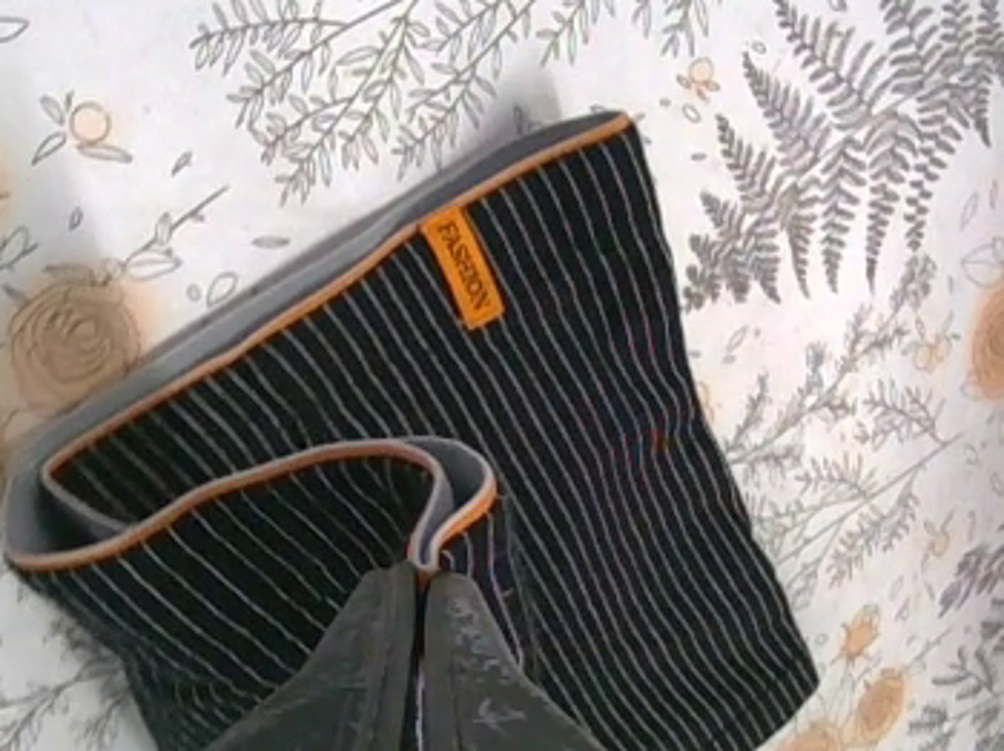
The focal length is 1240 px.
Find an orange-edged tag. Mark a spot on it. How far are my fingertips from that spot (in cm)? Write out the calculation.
Where the fingertips would meet: pixel (415, 598), depth: about 14.9 cm
Orange-edged tag: pixel (457, 245), depth: about 28.5 cm
Forward = object depth - fingertip depth = 28.5 - 14.9 = 13.6 cm
Right of the fingertips: about 0.8 cm
Down from the fingertips: about -6.4 cm
Total distance = sqrt(forward^2 + right^2 + down^2) = sqrt(13.6^2 + 0.8^2 + (-6.4)^2) = 15.1 cm
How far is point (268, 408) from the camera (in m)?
0.269
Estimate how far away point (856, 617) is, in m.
0.431
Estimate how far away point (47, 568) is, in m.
0.247
